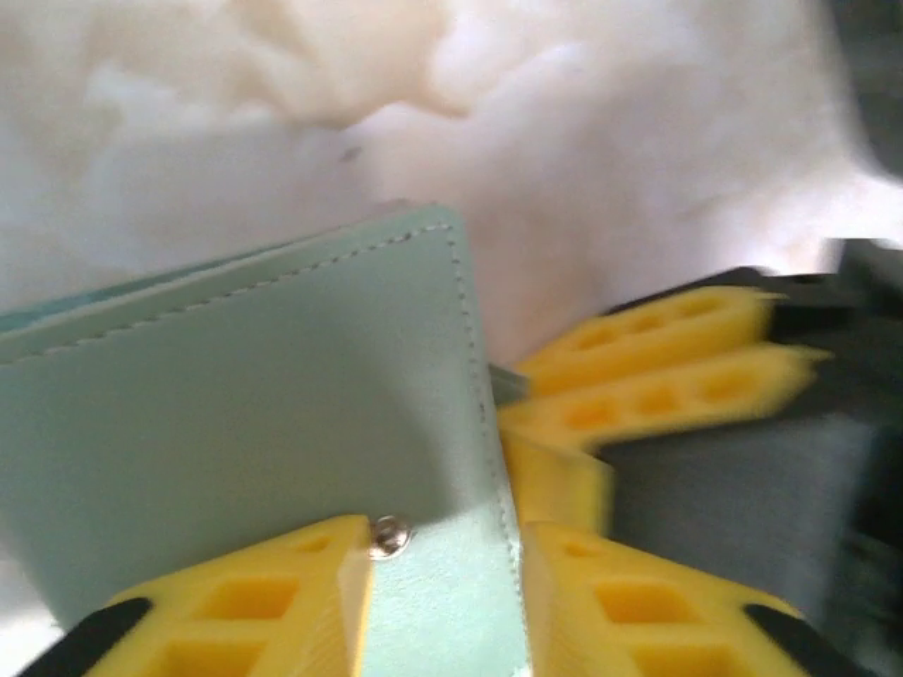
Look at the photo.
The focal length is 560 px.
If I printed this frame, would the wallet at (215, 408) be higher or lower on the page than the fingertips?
higher
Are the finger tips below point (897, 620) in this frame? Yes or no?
no
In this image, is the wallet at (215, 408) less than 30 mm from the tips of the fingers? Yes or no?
no
